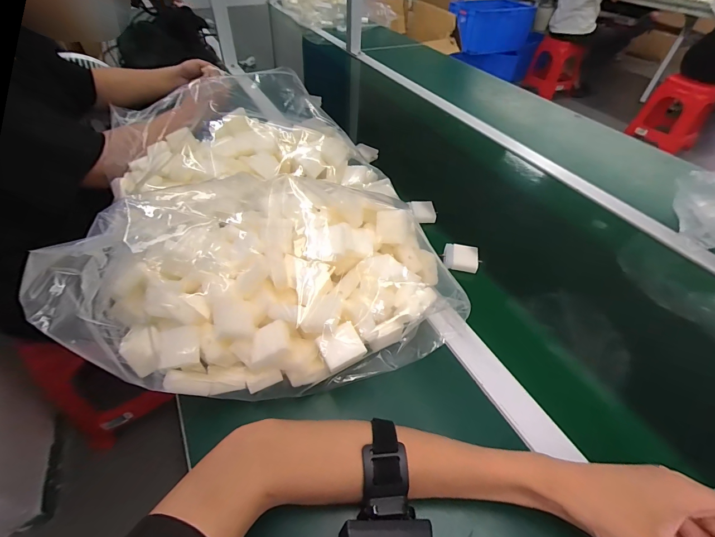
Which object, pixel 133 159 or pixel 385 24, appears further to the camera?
pixel 385 24

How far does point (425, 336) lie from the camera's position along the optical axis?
413mm

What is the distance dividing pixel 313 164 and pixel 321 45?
3.776 ft

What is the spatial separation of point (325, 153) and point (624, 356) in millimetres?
784

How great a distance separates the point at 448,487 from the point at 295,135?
535mm

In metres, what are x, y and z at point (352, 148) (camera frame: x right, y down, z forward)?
(-0.008, -0.211, 0.608)

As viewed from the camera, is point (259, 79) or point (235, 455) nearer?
point (235, 455)

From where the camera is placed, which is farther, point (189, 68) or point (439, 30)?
point (439, 30)

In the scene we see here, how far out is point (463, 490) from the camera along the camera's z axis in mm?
289

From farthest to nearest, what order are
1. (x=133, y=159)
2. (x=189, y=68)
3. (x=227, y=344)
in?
1. (x=189, y=68)
2. (x=133, y=159)
3. (x=227, y=344)

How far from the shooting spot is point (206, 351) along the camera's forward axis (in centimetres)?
33.4

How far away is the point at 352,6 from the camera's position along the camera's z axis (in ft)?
3.708

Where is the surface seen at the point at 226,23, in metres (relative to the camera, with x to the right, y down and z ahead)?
(-0.380, -0.708, 1.002)

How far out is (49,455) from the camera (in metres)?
0.851

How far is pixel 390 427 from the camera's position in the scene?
0.306 m

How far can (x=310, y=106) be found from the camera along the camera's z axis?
649 mm

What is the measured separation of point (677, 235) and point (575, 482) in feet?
1.599

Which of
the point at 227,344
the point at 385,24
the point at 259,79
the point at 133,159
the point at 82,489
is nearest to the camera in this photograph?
the point at 227,344

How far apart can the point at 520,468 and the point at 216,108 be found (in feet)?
2.073

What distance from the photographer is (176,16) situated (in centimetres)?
108.0

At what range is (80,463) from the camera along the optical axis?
0.894 metres

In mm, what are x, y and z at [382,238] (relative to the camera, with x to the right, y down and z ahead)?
(32, -38, 433)

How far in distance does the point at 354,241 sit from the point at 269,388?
0.604 feet
